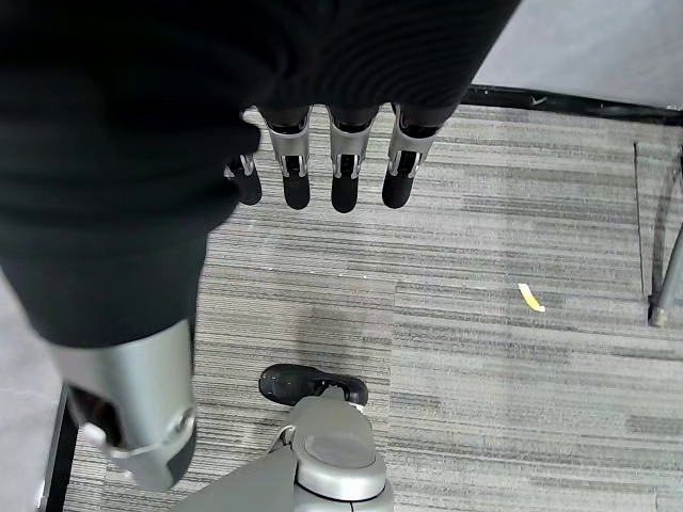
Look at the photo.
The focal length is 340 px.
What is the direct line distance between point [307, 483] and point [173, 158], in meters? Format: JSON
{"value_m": 0.246}
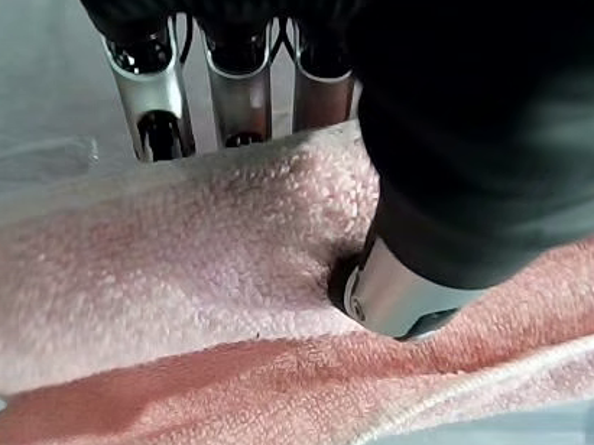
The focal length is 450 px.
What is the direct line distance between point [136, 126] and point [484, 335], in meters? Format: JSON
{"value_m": 0.126}
